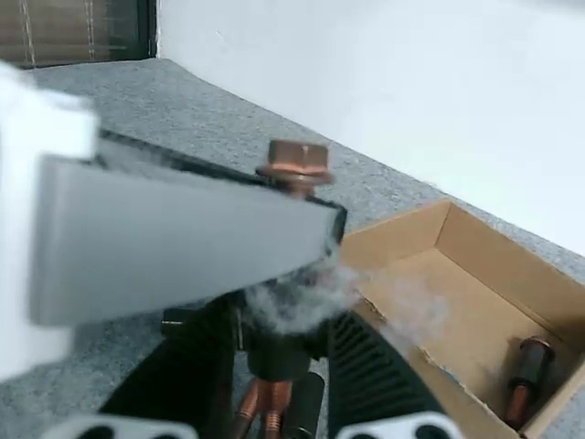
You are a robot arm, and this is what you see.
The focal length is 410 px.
Q: From the camera, how far is point (551,342)? Give it in cm.
A: 31.6 cm
Q: Estimate the camera's range to the bolt at pixel (294,165). Give it in cm.
A: 10.8 cm
Q: How much more distant from the viewpoint is point (370,209) than point (273,271)? Give it in cm.
A: 34.3 cm
